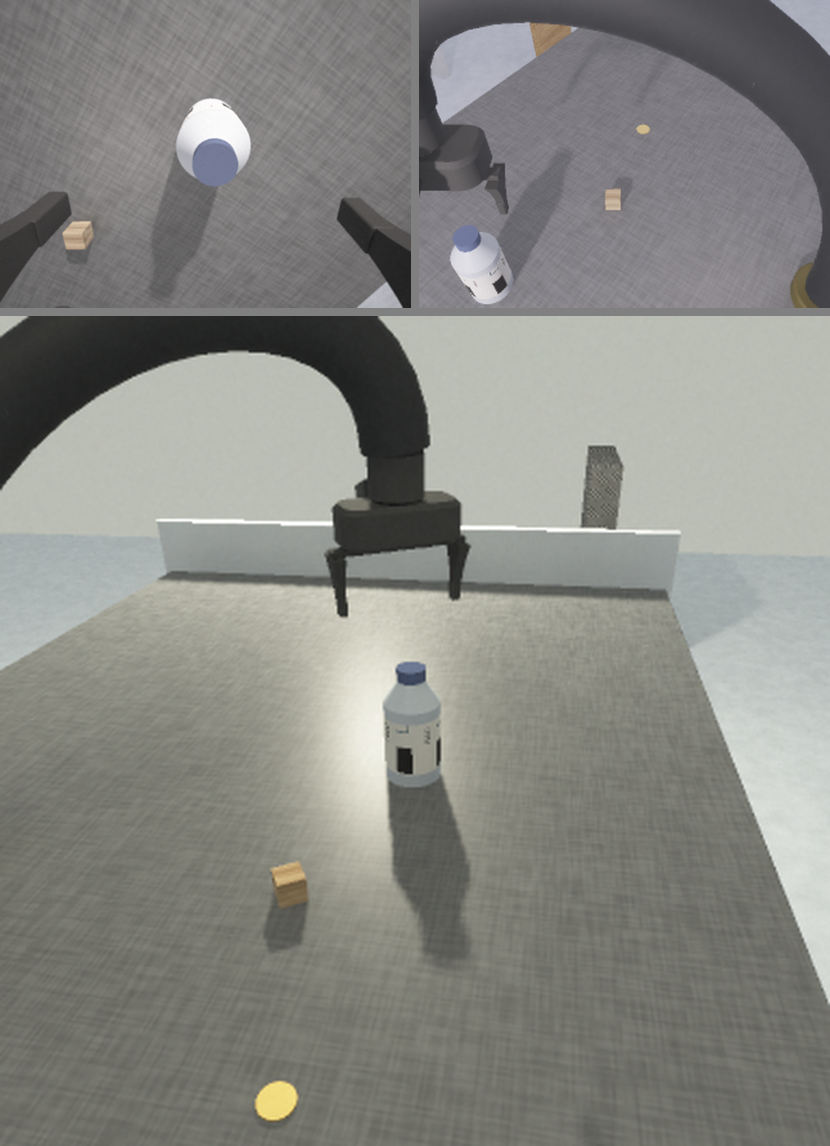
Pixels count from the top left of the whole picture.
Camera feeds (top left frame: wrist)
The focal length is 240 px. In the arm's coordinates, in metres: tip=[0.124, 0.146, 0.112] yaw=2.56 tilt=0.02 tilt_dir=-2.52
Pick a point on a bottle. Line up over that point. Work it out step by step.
Bottle: pixel (213, 150)
Where the gripper would land: (204, 154)
Offset right in the picture: about 0.006 m
Offset up in the picture: about 0.004 m
Picture right, in the arm's axes = (cos(yaw), sin(yaw)) = (cos(2.56), sin(2.56)) = (-0.836, 0.549)
Picture up, in the arm's axes = (-sin(yaw), cos(yaw)) = (-0.549, -0.836)
Move = offset right * picture right + offset up * picture up = 0.006 * (-0.836, 0.549) + 0.004 * (-0.549, -0.836) = (-0.007, 0.000) m
Goal = tip + move = (0.124, 0.146) + (-0.007, 0.000) = (0.117, 0.146) m
Length of the move = sqrt((-0.007)^2 + 0.000^2) = 0.007 m
Lined up already (within 0.02 m)? 0.007 < 0.02, so yes
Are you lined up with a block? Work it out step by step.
Block: pixel (78, 235)
Where the gripper would land: (204, 154)
Offset right in the picture: about -0.150 m
Offset up in the picture: about -0.141 m
Picture right, in the arm's axes = (cos(yaw), sin(yaw)) = (cos(2.56), sin(2.56)) = (-0.836, 0.549)
Picture up, in the arm's axes = (-sin(yaw), cos(yaw)) = (-0.549, -0.836)
Move = offset right * picture right + offset up * picture up = -0.150 * (-0.836, 0.549) + (-0.141) * (-0.549, -0.836) = (0.203, 0.036) m
Goal = tip + move = (0.124, 0.146) + (0.203, 0.036) = (0.327, 0.182) m
Length of the move = sqrt(0.203^2 + 0.036^2) = 0.206 m
Lined up (within 0.02 m)? 0.206 >= 0.02, so no
